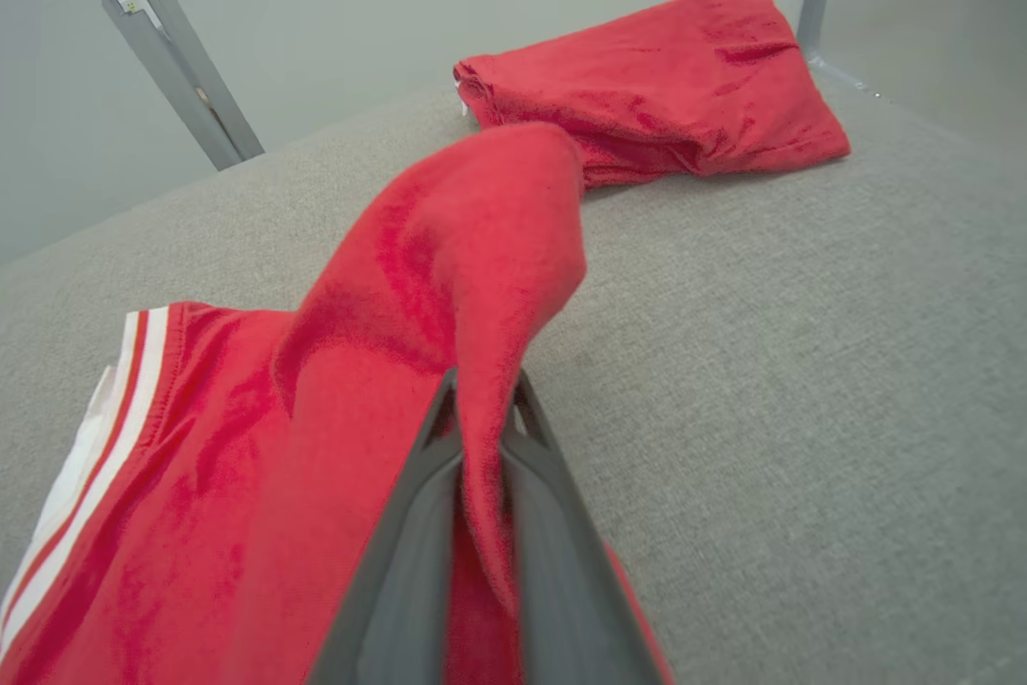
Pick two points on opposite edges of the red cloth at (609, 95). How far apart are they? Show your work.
True size ~ 16.5 cm
Edge pixels: (470, 107), (810, 78)
Size in the image = sqrt((810 - 470)**2 + (107 - 78)**2) = 341 px
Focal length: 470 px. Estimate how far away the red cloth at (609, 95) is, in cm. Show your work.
Distance = focal length * true size / size in the image = 470 * 16.5 / 341 = 22.7 cm
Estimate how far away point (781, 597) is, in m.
0.126
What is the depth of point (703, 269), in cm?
19.4
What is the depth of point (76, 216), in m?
0.671
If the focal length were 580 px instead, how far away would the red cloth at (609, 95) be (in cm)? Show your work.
Distance = focal length * true size / size in the image = 580 * 16.5 / 341 = 28.1 cm
